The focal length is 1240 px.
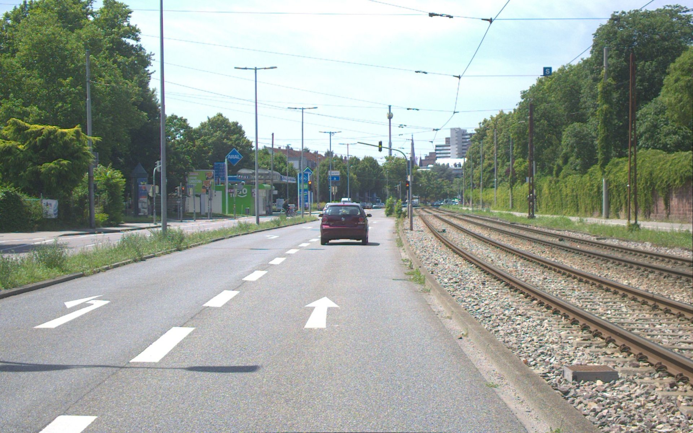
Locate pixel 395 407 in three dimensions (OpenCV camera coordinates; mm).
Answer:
(366, 1382, 8789)

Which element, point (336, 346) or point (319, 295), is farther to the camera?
point (319, 295)

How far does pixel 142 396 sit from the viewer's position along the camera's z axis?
9.24 meters

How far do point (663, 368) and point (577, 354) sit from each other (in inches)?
47.4

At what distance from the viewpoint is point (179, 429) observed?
310 inches

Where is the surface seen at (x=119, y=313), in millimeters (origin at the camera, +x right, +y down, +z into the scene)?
(-2928, 1314, 16106)

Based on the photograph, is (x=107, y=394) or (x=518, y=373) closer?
(x=107, y=394)

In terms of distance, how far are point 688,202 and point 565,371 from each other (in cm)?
5150

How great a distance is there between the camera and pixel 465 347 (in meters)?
12.7

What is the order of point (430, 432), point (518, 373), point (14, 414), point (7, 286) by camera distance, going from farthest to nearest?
point (7, 286)
point (518, 373)
point (14, 414)
point (430, 432)

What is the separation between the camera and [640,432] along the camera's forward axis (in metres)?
7.45

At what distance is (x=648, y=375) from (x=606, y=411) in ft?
5.74

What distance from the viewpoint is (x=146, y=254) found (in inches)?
1190

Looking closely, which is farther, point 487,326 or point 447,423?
point 487,326

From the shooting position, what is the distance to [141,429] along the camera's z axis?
791cm

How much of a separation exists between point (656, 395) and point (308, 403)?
2.46 metres

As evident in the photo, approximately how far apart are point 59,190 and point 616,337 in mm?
62525

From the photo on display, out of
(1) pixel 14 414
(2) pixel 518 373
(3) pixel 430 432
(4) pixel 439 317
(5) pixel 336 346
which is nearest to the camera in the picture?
(3) pixel 430 432

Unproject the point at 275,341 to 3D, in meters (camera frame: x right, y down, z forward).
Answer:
(-0.72, 1.36, 13.01)

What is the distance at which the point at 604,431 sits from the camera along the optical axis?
7486 millimetres

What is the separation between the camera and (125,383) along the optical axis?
9912 mm

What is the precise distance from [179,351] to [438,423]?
4.43 meters

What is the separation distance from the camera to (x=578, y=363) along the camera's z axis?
1071cm
